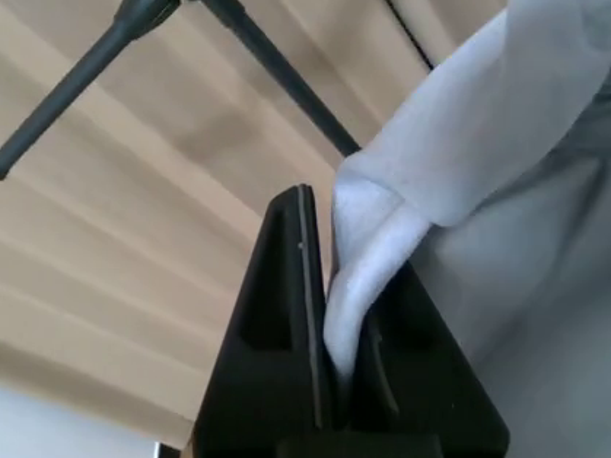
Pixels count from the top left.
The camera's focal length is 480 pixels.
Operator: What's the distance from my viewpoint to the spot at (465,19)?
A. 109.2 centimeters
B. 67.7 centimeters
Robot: B
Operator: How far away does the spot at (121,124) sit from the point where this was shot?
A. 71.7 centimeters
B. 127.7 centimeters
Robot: A
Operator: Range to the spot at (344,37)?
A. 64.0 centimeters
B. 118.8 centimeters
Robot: A
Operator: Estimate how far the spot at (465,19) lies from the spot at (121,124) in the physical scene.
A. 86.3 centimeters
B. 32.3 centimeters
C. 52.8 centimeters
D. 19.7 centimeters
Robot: C
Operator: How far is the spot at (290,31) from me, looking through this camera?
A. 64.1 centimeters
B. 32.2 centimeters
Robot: A
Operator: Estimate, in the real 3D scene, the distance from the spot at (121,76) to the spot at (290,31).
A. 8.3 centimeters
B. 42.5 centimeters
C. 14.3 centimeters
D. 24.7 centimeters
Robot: D
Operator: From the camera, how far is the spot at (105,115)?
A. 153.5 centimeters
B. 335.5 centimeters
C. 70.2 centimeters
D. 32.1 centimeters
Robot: C
